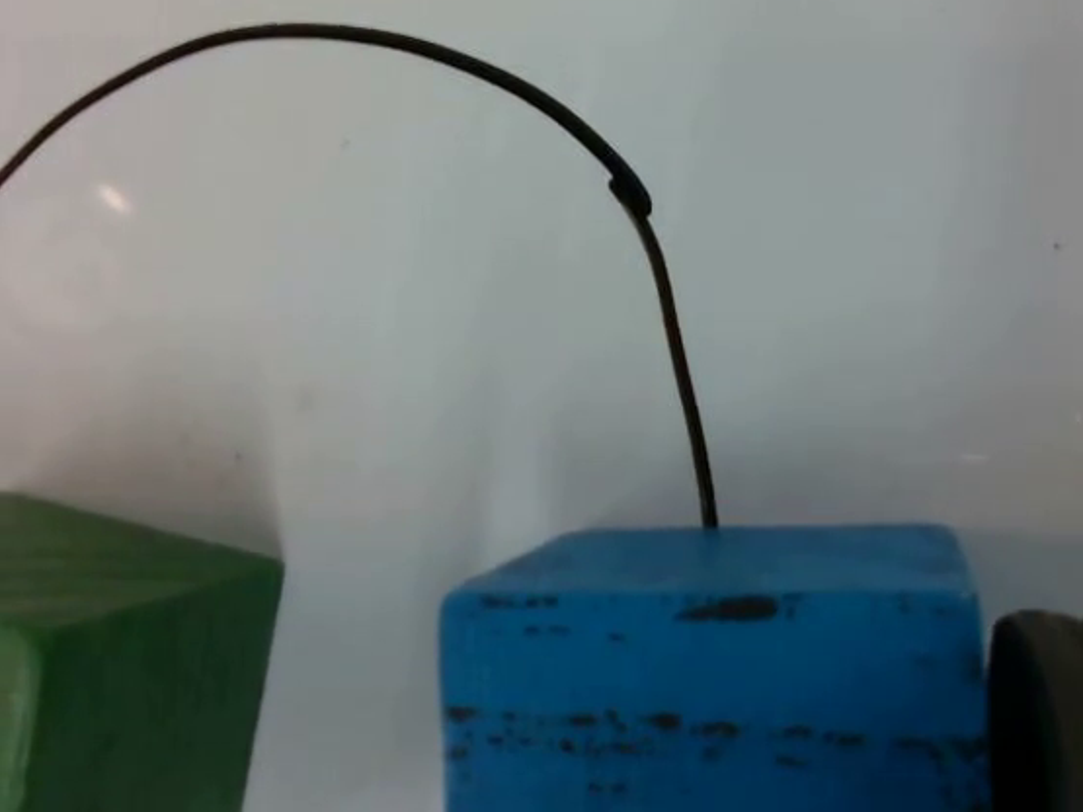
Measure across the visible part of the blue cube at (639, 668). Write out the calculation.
Physical size ≈ 4.9 cm
Opposite edges: (441, 668), (982, 668)
Apparent size = 982 − 441 = 541 px
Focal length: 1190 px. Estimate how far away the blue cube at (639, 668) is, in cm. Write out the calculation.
Distance = focal length × physical size / apparent size = 1190 × 4.9 / 541 = 10.8 cm
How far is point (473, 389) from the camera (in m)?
0.170
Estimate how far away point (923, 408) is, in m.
0.155
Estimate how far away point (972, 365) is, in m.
0.154
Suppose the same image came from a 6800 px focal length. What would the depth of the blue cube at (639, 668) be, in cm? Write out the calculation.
Distance = focal length × physical size / apparent size = 6800 × 4.9 / 541 = 61.6 cm
